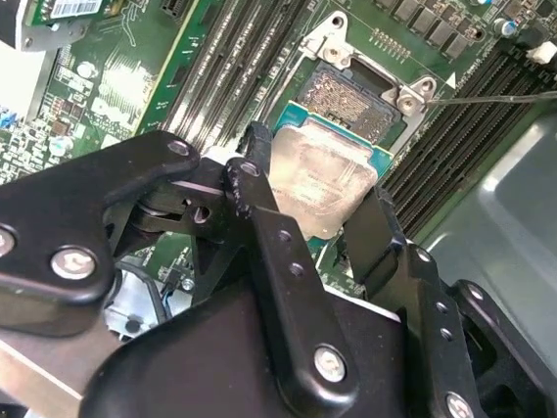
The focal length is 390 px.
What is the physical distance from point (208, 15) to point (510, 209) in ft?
0.57

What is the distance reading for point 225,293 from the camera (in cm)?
7.5

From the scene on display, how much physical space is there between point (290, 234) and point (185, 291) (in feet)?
0.63

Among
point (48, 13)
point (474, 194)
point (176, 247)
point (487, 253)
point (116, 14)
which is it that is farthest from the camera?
point (176, 247)

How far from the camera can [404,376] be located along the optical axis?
0.08 metres

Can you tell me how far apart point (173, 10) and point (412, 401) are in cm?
17.2

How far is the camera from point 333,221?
6.10 inches

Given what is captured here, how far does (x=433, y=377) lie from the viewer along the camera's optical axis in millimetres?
71

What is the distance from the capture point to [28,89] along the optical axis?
0.613ft

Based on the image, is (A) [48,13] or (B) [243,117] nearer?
(A) [48,13]

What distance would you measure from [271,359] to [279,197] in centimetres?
8.8

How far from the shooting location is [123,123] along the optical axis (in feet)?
0.67

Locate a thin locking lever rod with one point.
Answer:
(496, 98)

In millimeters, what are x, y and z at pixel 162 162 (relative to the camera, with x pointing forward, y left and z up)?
(95, 28, 12)

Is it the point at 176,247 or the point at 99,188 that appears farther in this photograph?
the point at 176,247

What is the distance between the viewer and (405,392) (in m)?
0.07

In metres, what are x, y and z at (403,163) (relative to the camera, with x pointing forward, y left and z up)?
(0.212, -0.069, 0.025)

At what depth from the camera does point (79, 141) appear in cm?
20.9
